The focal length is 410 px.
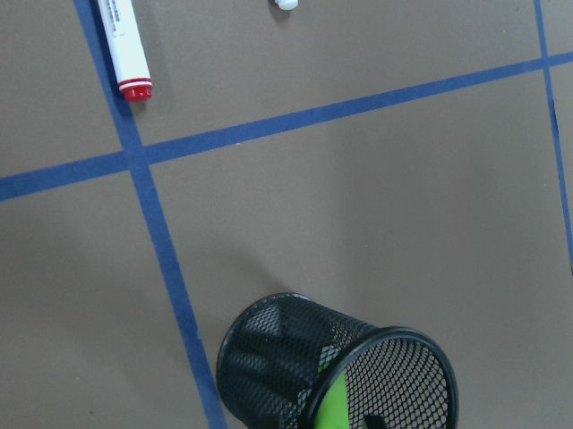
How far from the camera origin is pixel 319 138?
0.879ft

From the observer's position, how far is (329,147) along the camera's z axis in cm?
27.2

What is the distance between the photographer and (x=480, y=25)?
0.346 meters

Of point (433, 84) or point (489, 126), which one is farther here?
point (489, 126)

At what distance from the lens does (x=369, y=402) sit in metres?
0.243

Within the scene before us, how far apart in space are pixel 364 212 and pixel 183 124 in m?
0.136

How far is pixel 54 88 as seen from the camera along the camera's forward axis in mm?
193

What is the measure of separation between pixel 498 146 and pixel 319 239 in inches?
8.00

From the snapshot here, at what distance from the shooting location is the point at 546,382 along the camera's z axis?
41.3cm

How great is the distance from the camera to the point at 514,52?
0.370 m

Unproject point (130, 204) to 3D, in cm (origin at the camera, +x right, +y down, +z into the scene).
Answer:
(-8.0, -0.4, 21.1)

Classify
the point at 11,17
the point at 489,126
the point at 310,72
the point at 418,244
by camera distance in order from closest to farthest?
the point at 11,17, the point at 310,72, the point at 418,244, the point at 489,126

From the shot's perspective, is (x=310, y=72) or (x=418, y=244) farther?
(x=418, y=244)

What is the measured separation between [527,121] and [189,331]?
0.352 metres

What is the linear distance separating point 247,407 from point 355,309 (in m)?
0.107

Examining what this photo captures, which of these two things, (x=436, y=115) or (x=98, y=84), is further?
(x=436, y=115)

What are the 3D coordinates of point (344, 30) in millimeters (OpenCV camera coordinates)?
(38, -122, 276)

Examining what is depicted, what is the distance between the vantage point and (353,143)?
282mm

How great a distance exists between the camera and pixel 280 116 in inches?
9.99

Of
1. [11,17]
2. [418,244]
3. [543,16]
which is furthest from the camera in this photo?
[543,16]

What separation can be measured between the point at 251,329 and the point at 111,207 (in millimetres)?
100

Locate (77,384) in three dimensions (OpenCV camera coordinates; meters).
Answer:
(-0.102, 0.084, 0.201)

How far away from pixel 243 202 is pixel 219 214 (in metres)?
0.016
